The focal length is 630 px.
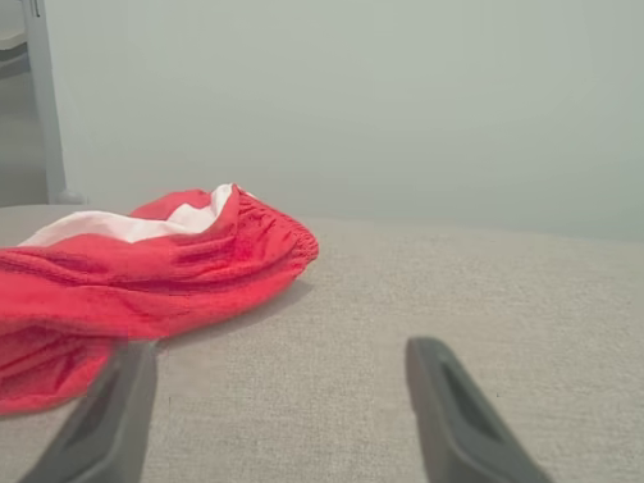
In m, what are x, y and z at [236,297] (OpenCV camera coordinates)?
(-0.051, 0.034, 0.370)

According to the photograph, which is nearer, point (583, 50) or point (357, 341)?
point (357, 341)

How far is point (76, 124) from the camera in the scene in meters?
0.862

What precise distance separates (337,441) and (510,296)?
0.193 m

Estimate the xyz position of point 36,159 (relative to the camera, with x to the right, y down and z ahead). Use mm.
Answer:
(-819, -233, 1798)

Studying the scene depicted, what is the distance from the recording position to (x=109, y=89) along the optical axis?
83.8cm

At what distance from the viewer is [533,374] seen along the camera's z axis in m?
0.357

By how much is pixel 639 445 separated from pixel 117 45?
741 mm

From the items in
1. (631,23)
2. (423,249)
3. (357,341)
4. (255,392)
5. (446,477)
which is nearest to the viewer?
(446,477)

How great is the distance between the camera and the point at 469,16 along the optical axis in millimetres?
783

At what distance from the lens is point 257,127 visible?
852 mm

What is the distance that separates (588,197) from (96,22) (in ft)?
2.227

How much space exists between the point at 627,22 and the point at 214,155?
1.744 feet

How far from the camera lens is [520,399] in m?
0.337

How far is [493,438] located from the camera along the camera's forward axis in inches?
3.22

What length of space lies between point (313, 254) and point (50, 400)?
0.181 m

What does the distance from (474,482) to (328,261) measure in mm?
397

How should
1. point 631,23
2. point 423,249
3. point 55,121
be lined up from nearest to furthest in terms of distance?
point 423,249 < point 631,23 < point 55,121

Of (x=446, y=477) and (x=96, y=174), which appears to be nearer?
(x=446, y=477)

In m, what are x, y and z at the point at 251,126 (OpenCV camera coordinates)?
(-0.094, -0.150, 0.851)

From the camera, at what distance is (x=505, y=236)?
547mm

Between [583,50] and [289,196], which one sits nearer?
[583,50]

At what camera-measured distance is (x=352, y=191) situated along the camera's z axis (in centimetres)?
88.7
